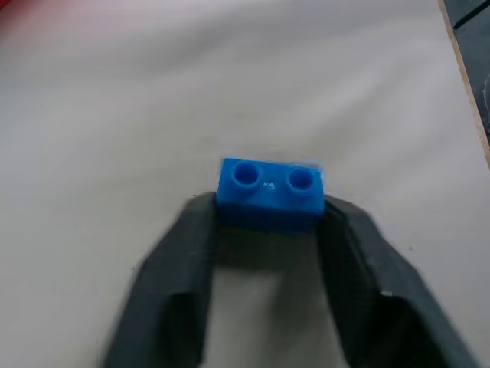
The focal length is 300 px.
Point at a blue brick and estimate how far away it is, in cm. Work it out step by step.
Position in the image: (262, 195)
Edge pixels: (217, 191), (324, 202)
Apparent size = √((324 - 217)² + (202 - 191)²) = 108 px
Actual size ≈ 3.2 cm
Depth = focal length × actual size / apparent size = 300 × 3.2 / 108 = 8.9 cm
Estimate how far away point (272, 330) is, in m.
0.088
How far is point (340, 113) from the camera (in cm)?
13.3
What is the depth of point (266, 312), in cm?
9.1
